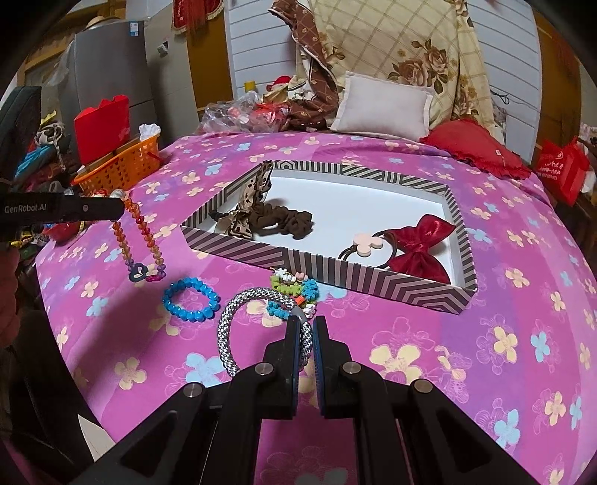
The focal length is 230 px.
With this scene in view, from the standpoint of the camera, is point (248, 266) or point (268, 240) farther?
point (268, 240)

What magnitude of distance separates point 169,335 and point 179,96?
180.6 centimetres

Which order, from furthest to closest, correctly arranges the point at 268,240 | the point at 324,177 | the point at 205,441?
the point at 324,177, the point at 268,240, the point at 205,441

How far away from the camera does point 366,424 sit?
5.2cm

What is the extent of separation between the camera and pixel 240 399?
0.062m

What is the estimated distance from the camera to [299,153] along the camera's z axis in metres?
0.492

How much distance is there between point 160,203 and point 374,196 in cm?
41.4

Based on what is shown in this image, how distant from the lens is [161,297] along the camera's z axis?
0.735 feet

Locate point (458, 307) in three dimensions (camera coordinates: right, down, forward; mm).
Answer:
(145, 39, 173)

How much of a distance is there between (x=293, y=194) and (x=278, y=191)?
0.098 feet

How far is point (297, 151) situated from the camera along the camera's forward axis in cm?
49.8

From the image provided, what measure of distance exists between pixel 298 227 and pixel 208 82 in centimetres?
149.5

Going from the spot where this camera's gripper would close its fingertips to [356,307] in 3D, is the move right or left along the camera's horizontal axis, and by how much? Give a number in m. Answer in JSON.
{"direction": "right", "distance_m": 0.049}

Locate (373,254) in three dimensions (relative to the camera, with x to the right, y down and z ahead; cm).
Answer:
(8.1, -1.2, 24.7)

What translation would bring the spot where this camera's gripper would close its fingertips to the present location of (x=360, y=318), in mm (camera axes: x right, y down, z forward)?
(51, 10, 64)

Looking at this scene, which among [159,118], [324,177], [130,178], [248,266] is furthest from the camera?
[159,118]

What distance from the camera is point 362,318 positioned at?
193 millimetres

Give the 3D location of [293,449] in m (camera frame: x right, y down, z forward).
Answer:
(-0.005, 0.125, 0.119)

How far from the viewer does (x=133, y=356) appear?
6.67 inches

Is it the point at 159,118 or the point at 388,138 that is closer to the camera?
the point at 388,138

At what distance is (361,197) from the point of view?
0.337m

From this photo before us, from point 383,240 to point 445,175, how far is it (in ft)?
1.108

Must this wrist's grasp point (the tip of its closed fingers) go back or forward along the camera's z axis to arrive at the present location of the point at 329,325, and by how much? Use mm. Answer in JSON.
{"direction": "forward", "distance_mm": 62}

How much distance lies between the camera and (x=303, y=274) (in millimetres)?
222

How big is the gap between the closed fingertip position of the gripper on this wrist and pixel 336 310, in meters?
0.079

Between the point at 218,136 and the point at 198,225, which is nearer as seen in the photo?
the point at 198,225

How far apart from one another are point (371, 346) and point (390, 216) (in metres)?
0.194
